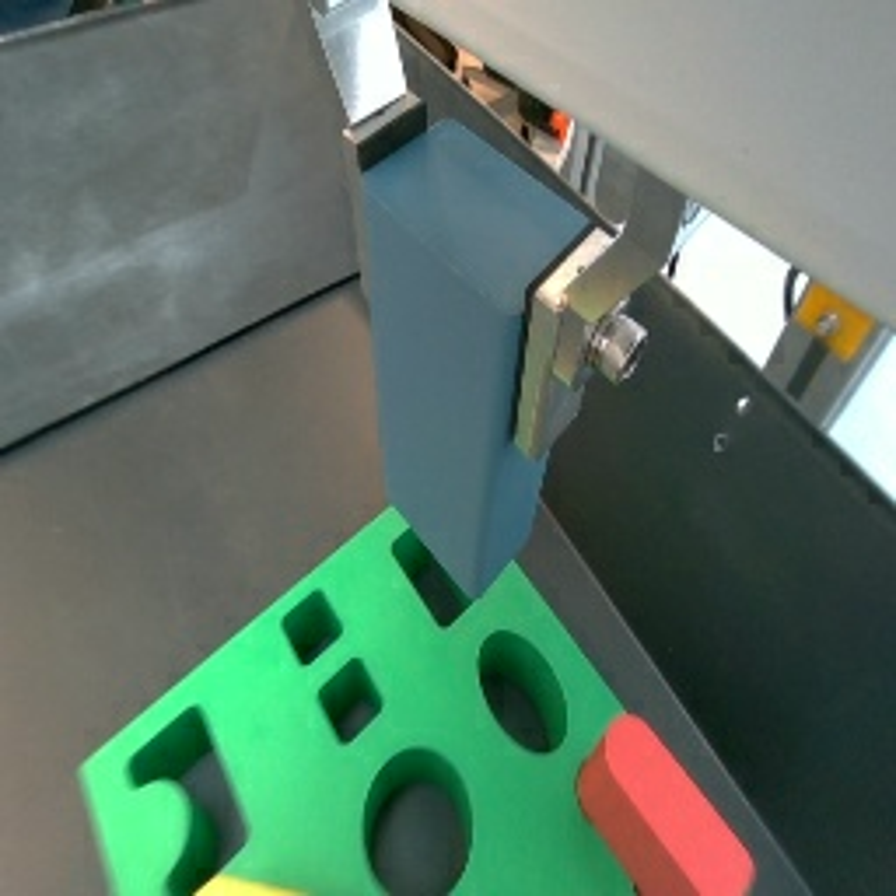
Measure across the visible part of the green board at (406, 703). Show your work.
True span ~ 23.7 cm
Endpoints: (159, 703), (614, 703)
Apparent span = 614 - 159 = 455 px
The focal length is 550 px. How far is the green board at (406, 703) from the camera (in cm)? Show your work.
Depth = focal length * true span / apparent span = 550 * 23.7 / 455 = 28.6 cm
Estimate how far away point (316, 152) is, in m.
0.498
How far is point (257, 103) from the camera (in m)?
0.477
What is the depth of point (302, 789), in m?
0.264
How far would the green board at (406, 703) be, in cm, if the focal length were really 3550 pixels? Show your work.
Depth = focal length * true span / apparent span = 3550 * 23.7 / 455 = 184.9 cm
